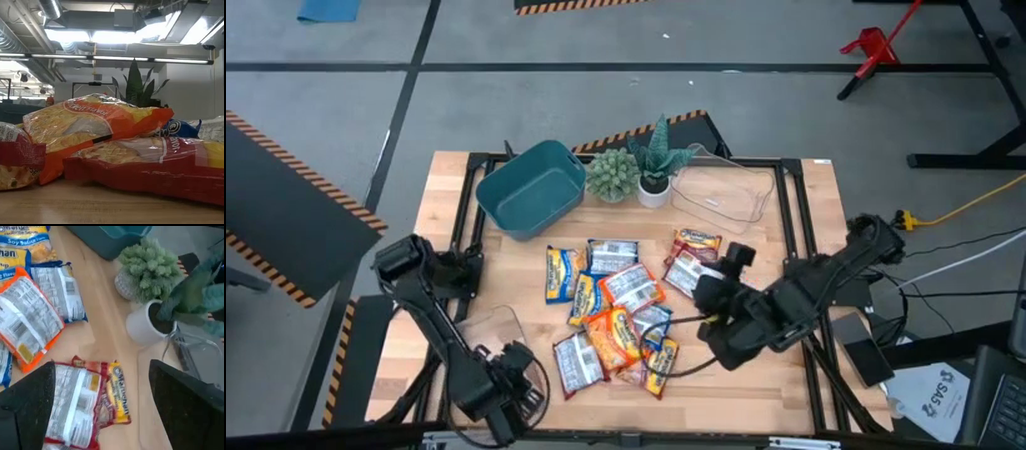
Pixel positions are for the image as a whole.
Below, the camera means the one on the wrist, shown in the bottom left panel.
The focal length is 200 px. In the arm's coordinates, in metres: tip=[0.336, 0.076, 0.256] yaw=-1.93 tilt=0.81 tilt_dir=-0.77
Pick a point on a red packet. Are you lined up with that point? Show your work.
Red packet: pixel (77, 407)
Spot straight below the gripper: (26, 402)
Offset right in the image ~ 0.071 m
Offset up in the image ~ -0.010 m
Image right, in the arm's axes = (cos(yaw), sin(yaw)) = (cos(-1.93), sin(-1.93)) = (-0.352, -0.936)
Image up, in the arm's axes = (-sin(yaw), cos(yaw)) = (0.936, -0.352)
Move = offset right * image right + offset up * image up = 0.071 * (-0.352, -0.936) + (-0.010) * (0.936, -0.352) = (-0.034, -0.063) m
Goal = tip + move = (0.336, 0.076) + (-0.034, -0.063) = (0.302, 0.013) m
Distance to move = sqrt((-0.034)**2 + (-0.063)**2) = 0.072 m
Lined up (within 0.02 m)? 0.072 >= 0.02, so no
